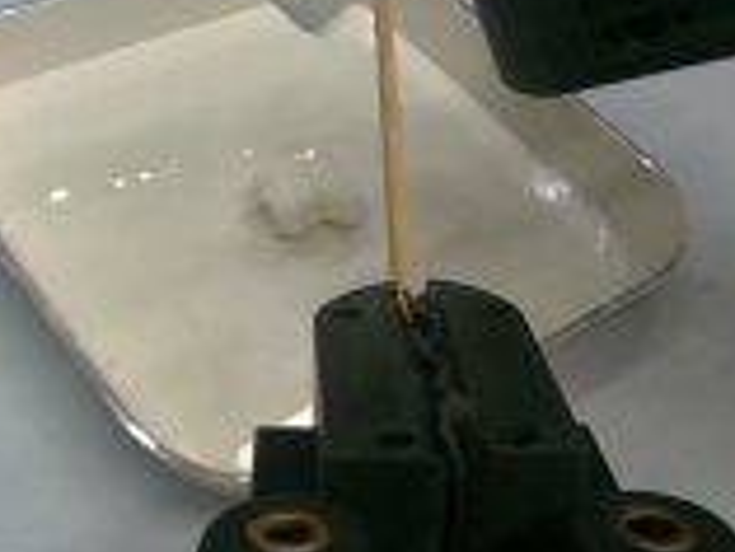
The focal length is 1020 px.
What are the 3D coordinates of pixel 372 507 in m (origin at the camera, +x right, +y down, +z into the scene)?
(0.000, 0.018, 0.076)

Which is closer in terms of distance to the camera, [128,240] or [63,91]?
[128,240]

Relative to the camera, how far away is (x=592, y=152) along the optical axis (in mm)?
270

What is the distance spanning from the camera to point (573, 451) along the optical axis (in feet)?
0.25

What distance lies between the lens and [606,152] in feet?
0.88

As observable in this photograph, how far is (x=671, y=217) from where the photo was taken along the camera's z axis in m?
0.25

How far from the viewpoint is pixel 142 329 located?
0.22m

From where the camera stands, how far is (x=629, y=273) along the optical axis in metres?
0.26

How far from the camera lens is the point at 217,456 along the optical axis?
20.3 cm

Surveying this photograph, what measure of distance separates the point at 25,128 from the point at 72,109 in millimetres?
14

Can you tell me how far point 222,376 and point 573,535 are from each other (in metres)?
0.15

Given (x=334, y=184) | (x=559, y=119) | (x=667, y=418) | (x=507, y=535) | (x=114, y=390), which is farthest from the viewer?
(x=559, y=119)

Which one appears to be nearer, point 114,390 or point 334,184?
point 114,390

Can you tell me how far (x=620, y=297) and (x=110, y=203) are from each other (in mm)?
121

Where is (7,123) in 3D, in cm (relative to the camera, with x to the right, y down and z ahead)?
(-9.1, -3.8, 25.4)

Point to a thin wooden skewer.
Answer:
(386,100)

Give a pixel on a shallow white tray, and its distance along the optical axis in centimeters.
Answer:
(44, 301), 20.3 centimeters

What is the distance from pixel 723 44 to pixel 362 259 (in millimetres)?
107

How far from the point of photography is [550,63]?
0.17 metres
